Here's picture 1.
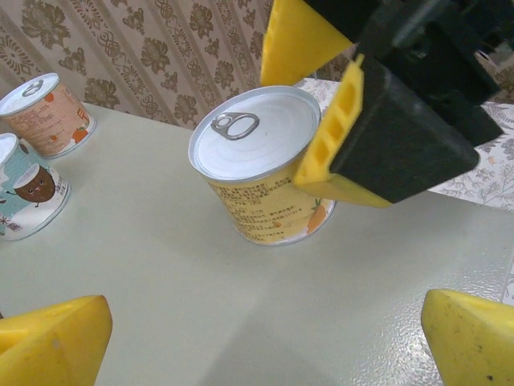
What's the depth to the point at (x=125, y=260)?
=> 8.8 inches.
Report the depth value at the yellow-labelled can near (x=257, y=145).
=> 6.4 inches.
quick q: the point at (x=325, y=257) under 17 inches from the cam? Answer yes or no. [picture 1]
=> Yes.
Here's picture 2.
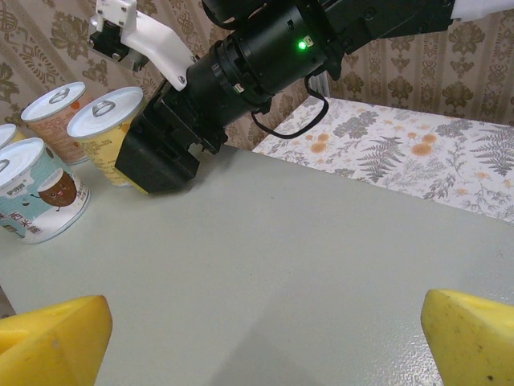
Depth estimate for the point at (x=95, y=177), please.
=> 12.9 inches.
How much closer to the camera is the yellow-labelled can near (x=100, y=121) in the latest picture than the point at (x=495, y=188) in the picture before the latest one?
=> 10.8 inches.
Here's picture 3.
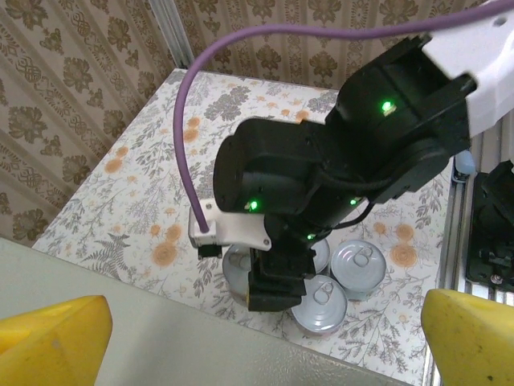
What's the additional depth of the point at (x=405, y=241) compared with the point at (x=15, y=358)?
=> 17.4 inches.
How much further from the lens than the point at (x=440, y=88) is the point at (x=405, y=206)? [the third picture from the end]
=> 3.2 inches.
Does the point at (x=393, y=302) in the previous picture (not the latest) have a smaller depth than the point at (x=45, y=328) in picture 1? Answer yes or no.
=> No.
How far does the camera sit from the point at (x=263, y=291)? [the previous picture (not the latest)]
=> 7.1 inches.
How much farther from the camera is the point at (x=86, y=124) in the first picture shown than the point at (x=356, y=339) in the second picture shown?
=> 8.4 inches.
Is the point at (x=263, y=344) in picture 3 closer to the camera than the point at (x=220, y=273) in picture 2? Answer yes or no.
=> Yes.
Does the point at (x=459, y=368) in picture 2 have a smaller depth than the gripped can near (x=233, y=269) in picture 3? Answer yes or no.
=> Yes.
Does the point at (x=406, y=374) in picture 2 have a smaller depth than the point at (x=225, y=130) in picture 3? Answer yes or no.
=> Yes.
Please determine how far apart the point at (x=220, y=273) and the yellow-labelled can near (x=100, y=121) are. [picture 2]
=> 6.9 inches.
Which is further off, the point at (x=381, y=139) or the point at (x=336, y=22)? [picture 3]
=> The point at (x=336, y=22).
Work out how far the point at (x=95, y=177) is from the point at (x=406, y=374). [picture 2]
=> 12.6 inches.
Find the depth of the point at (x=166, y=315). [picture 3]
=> 5.7 inches.
